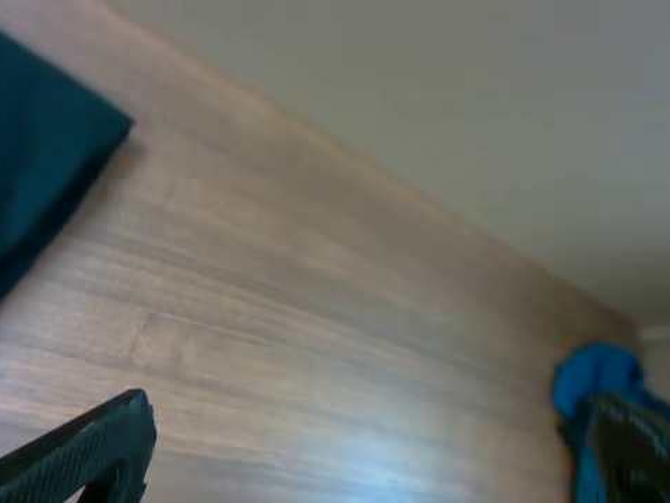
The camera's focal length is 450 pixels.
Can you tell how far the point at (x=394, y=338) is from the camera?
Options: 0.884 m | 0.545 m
0.545 m
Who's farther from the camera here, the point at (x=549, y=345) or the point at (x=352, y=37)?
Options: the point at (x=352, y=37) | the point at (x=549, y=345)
the point at (x=549, y=345)
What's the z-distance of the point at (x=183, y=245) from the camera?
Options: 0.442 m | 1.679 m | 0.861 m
0.442 m
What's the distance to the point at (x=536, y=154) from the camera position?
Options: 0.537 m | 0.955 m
0.537 m
